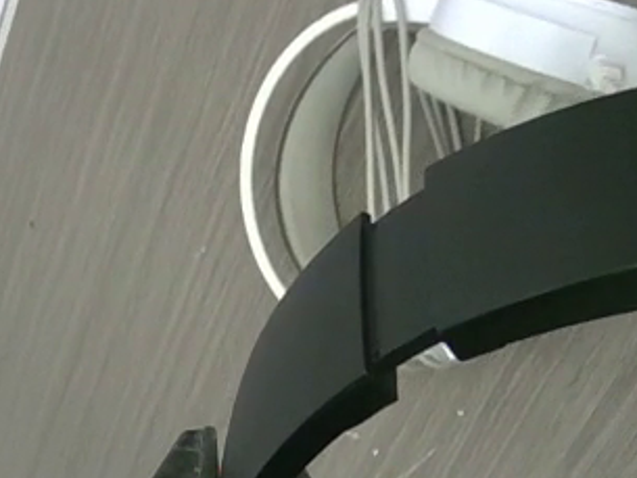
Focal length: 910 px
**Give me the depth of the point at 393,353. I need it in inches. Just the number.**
3.3

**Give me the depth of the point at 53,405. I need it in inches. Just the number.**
24.8

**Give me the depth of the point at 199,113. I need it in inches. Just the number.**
21.8

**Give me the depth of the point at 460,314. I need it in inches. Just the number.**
3.2

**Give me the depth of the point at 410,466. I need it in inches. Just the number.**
18.9

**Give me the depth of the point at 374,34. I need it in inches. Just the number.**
16.6

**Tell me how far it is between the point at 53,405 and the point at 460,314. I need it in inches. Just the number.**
23.5

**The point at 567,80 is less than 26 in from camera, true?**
yes

